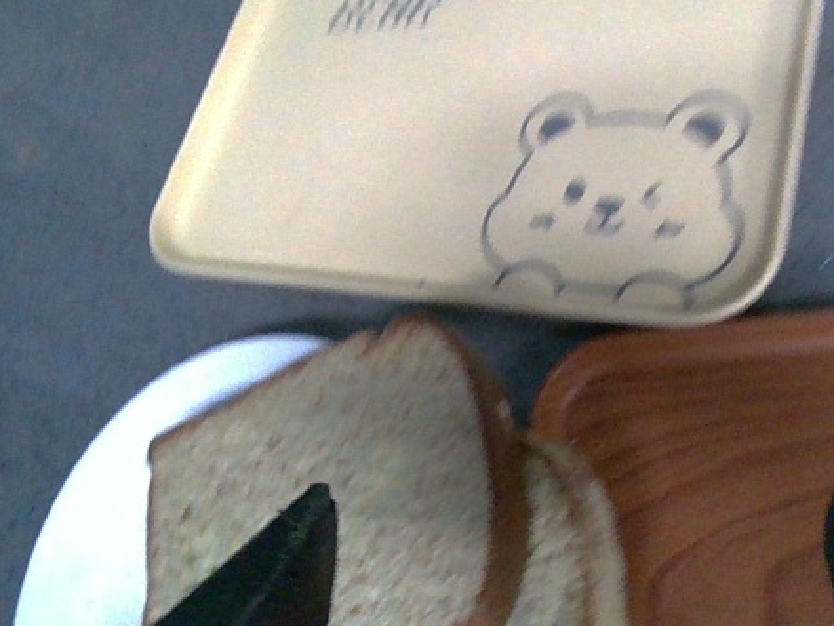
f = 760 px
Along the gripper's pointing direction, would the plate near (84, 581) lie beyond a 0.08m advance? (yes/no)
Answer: Yes.
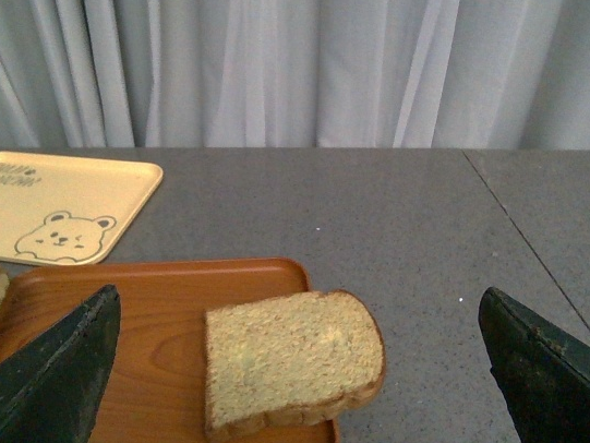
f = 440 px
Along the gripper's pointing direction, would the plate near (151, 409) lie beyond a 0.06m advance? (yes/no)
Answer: Yes.
